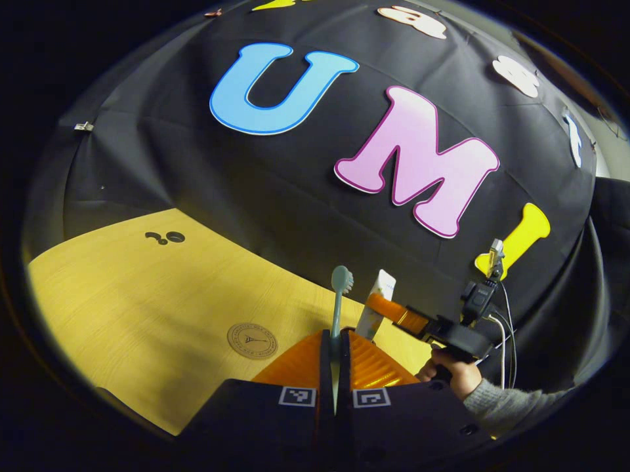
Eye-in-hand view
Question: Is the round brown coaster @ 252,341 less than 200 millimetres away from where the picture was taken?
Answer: No.

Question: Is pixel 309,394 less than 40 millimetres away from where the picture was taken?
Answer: No.

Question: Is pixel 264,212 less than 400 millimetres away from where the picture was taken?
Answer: No.

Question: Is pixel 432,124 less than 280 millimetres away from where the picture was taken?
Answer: No.

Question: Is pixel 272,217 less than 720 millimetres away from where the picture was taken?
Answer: Yes.

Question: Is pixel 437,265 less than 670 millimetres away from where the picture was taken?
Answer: Yes.

